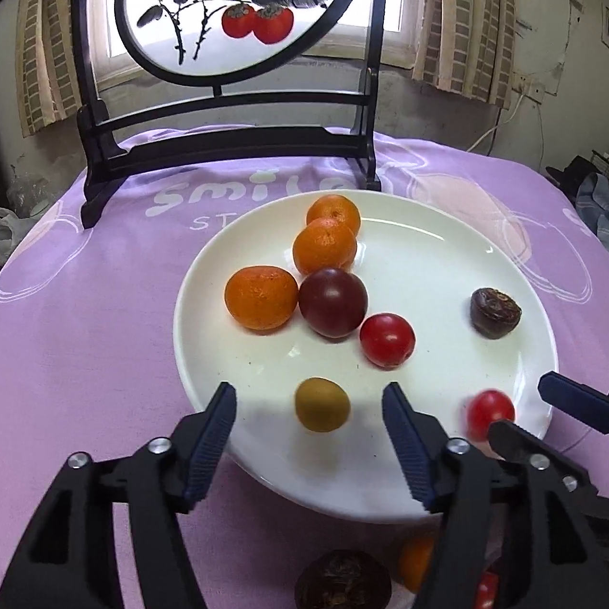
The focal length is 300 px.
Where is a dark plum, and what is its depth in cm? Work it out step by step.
Pixel: (333, 302)
Edge pixels: (298, 303), (368, 303)
Size in the image = 368 − 298 = 70 px
True size ≈ 4.0 cm
Distance from the camera = focal length × true size / size in the image = 300 × 4.0 / 70 = 17.1 cm
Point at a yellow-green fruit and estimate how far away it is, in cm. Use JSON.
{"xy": [322, 404], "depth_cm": 13.6}
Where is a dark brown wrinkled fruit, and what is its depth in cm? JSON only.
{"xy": [496, 312], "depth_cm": 17.4}
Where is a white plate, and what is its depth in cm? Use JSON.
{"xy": [376, 476], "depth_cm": 12.9}
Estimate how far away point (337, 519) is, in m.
0.12
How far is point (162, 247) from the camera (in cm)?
23.6
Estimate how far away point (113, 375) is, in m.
0.16
